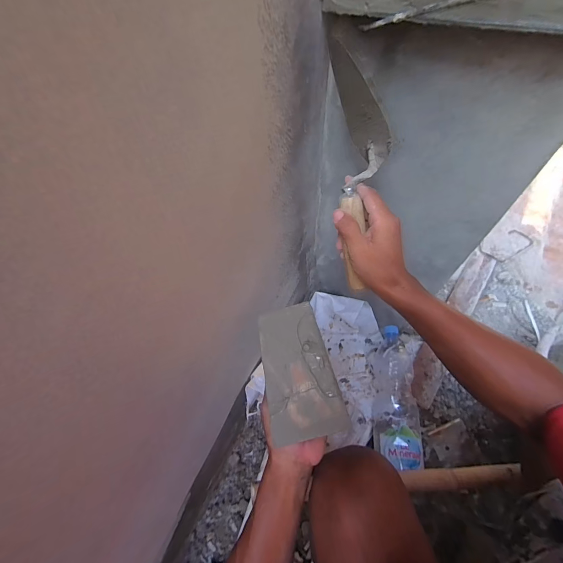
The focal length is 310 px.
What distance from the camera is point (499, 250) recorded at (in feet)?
3.298

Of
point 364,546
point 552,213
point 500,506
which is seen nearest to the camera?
point 364,546

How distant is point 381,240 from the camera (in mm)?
343

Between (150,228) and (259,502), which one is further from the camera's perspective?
(259,502)

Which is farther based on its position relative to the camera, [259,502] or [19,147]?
[259,502]

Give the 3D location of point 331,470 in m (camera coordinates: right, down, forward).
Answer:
(0.055, 0.208, 0.339)

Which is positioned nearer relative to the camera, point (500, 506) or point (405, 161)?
point (405, 161)

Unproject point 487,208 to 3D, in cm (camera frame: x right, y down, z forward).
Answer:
(27.3, -9.8, 40.9)

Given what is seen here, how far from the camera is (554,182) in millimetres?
1133

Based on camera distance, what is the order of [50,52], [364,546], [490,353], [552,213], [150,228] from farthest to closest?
[552,213]
[490,353]
[364,546]
[150,228]
[50,52]

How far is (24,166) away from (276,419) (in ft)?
1.032

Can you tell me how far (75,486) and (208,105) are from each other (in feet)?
0.949

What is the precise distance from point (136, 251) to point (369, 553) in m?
0.342

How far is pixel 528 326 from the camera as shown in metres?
0.818

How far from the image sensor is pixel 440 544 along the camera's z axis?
583mm

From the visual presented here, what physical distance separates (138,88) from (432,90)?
1.051 ft

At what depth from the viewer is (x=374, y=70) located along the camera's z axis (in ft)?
1.159

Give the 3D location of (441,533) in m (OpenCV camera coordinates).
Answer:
(0.306, 0.481, 0.589)

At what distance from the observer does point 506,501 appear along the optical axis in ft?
1.926

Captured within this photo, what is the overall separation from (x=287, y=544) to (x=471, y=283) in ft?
2.776

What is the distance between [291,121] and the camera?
337 millimetres

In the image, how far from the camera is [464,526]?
58.3cm

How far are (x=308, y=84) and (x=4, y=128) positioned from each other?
1.020 ft
